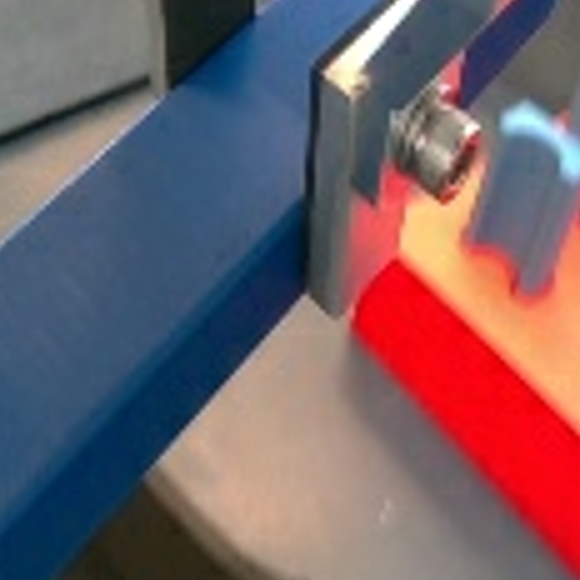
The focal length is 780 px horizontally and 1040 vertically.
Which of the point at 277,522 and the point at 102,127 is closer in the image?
the point at 277,522

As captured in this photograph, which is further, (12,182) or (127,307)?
(12,182)

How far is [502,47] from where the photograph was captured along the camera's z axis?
0.611ft

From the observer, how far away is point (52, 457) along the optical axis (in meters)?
0.117

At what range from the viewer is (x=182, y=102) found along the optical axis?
0.501 feet

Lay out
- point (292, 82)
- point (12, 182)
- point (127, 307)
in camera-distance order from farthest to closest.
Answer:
point (12, 182) > point (292, 82) > point (127, 307)

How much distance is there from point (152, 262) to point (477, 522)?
24.8 cm

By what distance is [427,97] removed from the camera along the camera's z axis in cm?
12.8

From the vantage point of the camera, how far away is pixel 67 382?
0.122 m

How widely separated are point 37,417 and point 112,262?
0.083ft

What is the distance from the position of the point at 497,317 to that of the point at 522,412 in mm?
34

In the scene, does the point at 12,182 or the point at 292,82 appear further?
the point at 12,182

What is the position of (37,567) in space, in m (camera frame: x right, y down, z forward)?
(-0.041, 0.033, 0.121)

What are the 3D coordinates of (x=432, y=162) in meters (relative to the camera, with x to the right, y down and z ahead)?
(0.022, -0.015, 0.127)

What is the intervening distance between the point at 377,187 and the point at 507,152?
23.3cm

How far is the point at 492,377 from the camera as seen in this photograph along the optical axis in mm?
344

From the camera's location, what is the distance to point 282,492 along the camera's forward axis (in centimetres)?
33.3

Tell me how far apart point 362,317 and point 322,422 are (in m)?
0.054

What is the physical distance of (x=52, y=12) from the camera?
464 mm

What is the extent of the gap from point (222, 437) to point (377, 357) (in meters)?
0.092

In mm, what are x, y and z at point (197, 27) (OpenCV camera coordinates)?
(-18, -39, 154)

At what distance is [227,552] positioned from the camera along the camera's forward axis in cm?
23.6

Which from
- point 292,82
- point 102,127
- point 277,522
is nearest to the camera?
point 292,82
